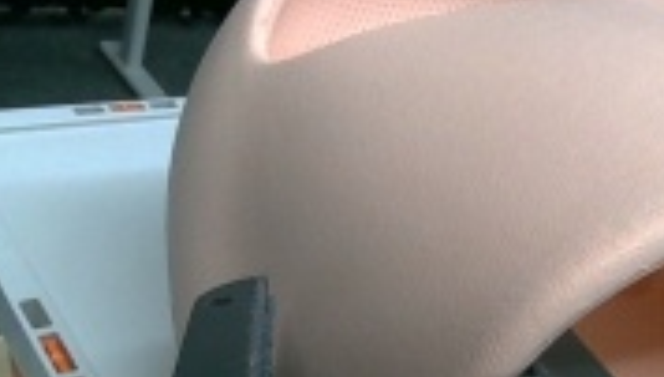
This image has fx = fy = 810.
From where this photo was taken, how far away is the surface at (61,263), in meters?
Roughly 0.195 meters
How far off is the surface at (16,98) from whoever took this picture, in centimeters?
Roughly 188.1 centimeters
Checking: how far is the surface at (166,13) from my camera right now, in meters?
Roughly 2.380 meters
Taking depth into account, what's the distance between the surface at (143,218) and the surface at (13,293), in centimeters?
Roughly 4.8 centimeters
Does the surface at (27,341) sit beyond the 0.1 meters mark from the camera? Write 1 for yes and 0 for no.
1
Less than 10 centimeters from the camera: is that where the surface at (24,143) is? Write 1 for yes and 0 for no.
0
